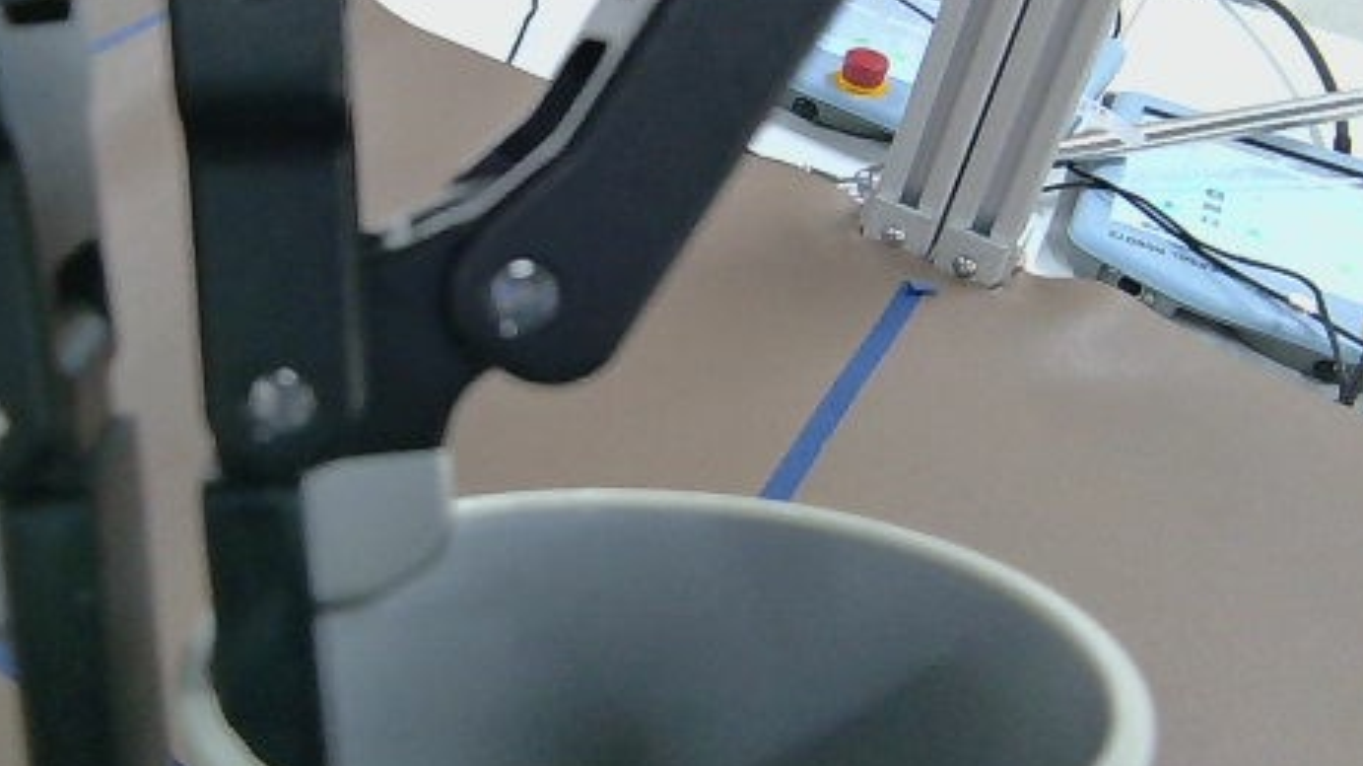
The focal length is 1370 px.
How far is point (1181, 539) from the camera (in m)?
0.489
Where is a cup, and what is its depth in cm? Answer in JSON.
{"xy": [654, 734], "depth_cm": 16.0}
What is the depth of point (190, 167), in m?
0.098
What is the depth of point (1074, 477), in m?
0.508
